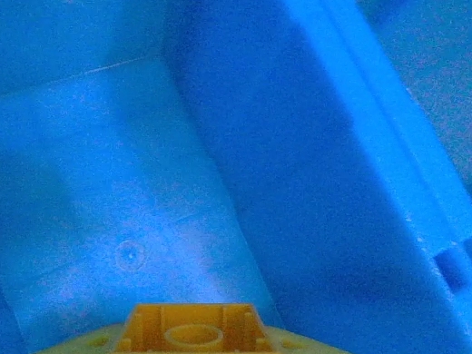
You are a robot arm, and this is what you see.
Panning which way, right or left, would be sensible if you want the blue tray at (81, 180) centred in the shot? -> Left
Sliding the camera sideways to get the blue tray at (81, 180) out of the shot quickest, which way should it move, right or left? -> Right
